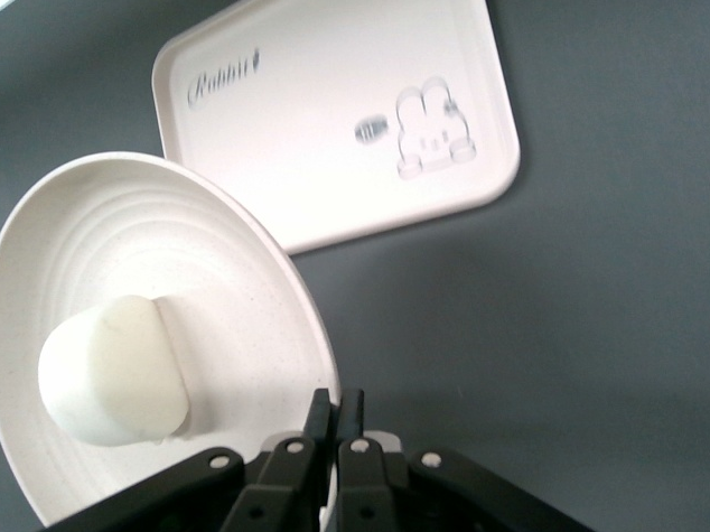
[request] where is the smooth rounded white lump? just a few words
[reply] in the round white dish
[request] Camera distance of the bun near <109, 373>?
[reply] 15.9 centimetres
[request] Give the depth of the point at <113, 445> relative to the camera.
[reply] 16.5 centimetres
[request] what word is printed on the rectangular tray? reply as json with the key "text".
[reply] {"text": "Rabbit"}
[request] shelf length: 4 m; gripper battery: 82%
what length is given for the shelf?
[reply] the shelf's length is given as 4 m.
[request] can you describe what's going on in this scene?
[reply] a round white dish and a white rectangular tray with rounded corners are on a plain dark grey surface. the dish has a smooth, rounded white item in it, and the tray has some drawings and writing on it. a black gripper reaches in from the bottom edge.
